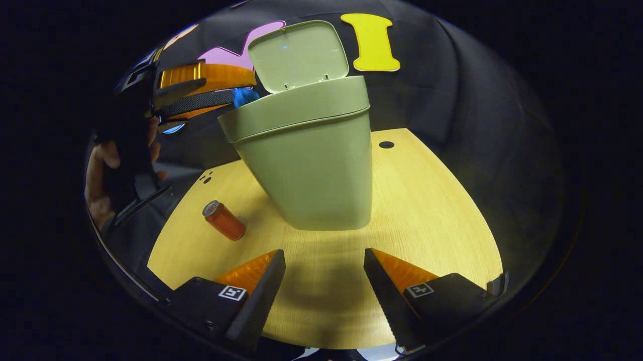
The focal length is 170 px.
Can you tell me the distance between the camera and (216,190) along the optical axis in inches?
23.63

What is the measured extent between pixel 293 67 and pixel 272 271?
0.384 m

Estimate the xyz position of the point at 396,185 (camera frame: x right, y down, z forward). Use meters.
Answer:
(0.186, -0.002, 0.374)

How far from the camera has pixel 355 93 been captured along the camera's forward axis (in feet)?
0.456

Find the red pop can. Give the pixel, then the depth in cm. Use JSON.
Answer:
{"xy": [223, 220], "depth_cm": 31.9}

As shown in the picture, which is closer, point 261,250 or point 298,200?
point 298,200

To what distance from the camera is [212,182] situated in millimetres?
678

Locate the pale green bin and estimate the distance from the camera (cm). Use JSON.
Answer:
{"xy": [311, 165], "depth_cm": 20.3}

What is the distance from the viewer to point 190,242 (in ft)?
1.318

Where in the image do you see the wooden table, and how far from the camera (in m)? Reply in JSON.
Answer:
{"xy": [427, 210], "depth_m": 0.291}

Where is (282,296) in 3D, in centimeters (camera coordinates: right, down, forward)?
(-7.3, 23.5, 23.0)

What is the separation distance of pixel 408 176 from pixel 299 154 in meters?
0.319

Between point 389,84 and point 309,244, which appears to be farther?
point 389,84

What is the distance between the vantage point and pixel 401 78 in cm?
37.7

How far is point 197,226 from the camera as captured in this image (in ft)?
1.494

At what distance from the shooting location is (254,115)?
152 millimetres

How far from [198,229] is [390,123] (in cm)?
85.4

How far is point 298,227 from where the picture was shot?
0.340 meters

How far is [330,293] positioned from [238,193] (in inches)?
18.68

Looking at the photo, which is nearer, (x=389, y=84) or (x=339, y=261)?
(x=339, y=261)
